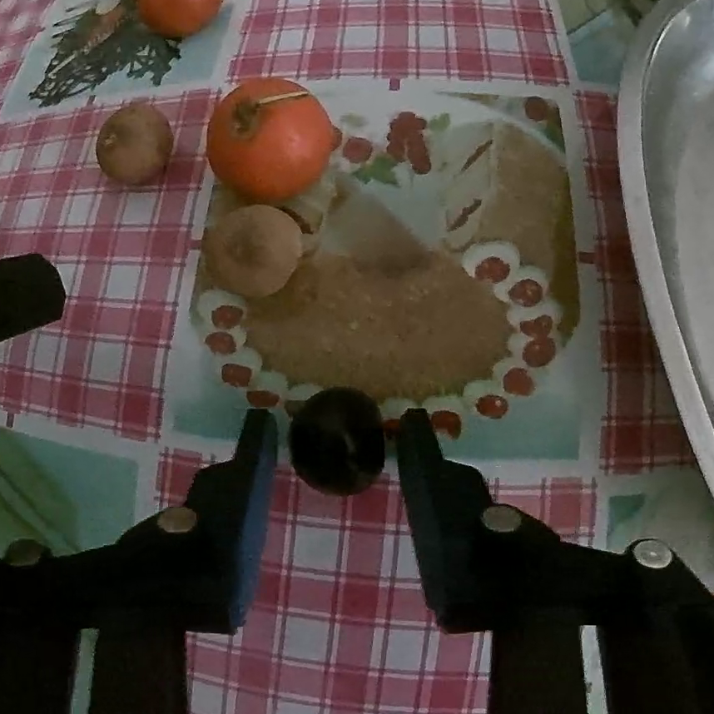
Prompt: open gripper how much for the small dark fruit at pixel [335, 440]? Use centimeters. A rough figure will do. Format: JSON
Response: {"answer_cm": 2}

